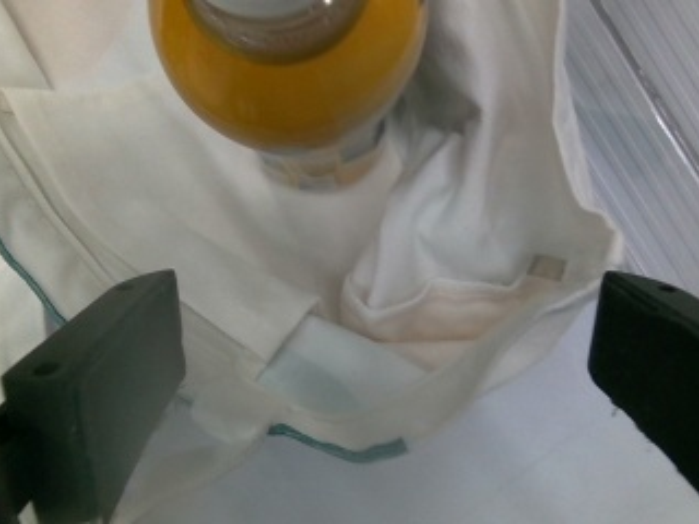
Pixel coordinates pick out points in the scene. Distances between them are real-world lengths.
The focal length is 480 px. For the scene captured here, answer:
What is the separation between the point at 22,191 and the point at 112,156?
0.052 m

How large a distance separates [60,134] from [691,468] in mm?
221

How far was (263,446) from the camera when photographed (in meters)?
0.234

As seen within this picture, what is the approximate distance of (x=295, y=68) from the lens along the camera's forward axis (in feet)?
0.324

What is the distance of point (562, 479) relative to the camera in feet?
0.775

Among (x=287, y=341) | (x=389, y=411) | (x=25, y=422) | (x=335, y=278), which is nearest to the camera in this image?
(x=25, y=422)

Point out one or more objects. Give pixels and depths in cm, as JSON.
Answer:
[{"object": "bottle", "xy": [285, 60], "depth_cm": 9.8}]

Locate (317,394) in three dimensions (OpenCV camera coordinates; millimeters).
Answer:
(-11, 47, 169)

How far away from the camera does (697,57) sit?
0.221m

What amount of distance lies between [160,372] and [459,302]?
0.133m

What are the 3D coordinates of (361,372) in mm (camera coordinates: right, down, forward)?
(4, 41, 175)

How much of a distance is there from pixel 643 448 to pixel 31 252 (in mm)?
277

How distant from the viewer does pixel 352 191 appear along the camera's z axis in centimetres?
22.3

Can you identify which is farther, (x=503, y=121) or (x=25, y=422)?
(x=503, y=121)

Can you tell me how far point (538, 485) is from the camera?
23.6cm

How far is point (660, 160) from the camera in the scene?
0.224m

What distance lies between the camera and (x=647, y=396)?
0.082 meters

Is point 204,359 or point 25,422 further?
point 204,359
